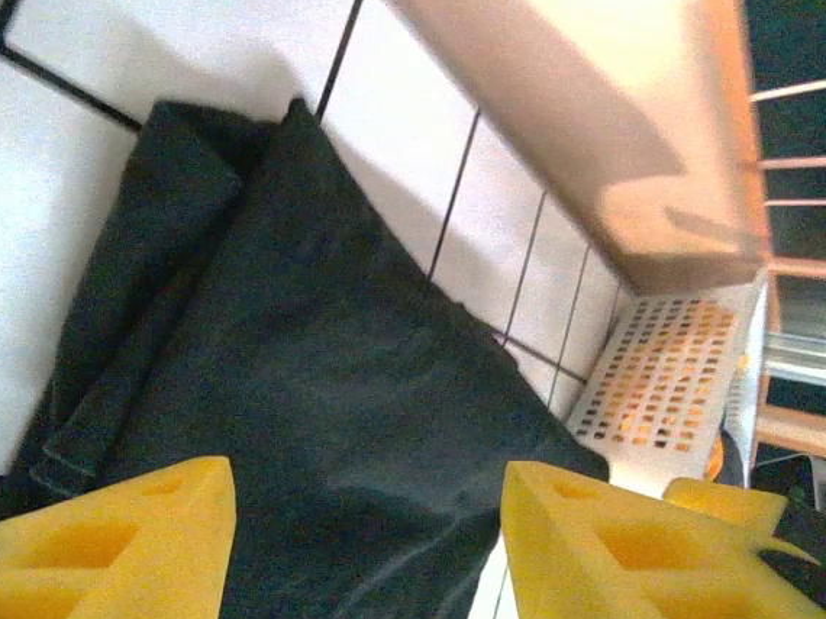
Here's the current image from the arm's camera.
To reach the white lattice basket located at (678, 361), which way would the dark cloth located at (254, 322) need to slide across the image, right or left? Answer in JSON. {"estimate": "right"}
would the white lattice basket located at (678, 361) travel farther from the camera or closer to it on its way to the dark cloth located at (254, 322)? Answer in JSON. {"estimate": "closer"}
